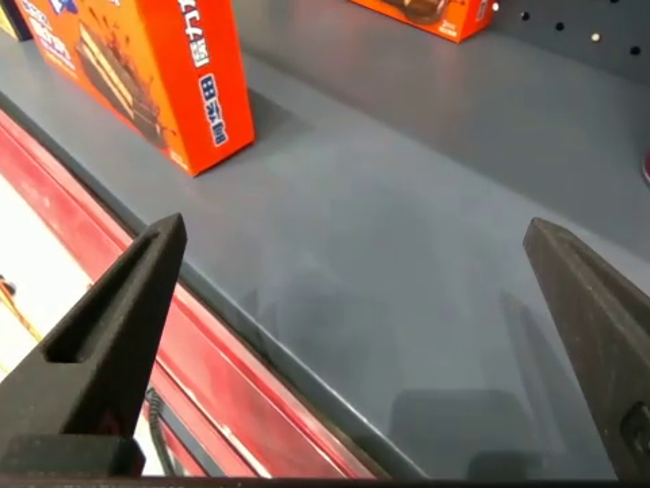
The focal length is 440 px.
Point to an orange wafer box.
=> (x=153, y=68)
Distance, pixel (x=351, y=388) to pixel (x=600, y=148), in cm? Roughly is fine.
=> Approx. 21 centimeters
